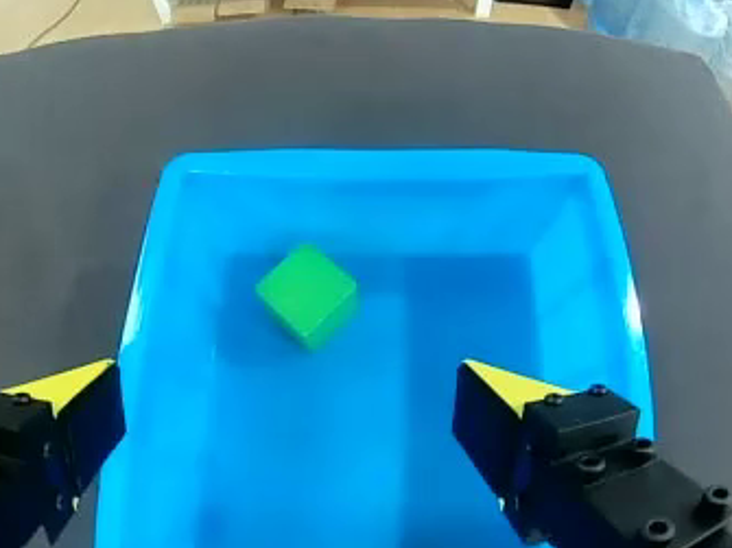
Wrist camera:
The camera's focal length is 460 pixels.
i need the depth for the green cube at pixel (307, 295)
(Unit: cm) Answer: Looks like 18.5 cm.
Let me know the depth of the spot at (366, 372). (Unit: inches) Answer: It's 7.8 in away.
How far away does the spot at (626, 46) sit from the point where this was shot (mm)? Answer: 290 mm, roughly.
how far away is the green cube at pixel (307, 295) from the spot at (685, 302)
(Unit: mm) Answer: roughly 206 mm
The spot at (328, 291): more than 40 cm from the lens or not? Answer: nope
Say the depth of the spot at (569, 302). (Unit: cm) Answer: The spot at (569, 302) sits about 18.0 cm away.
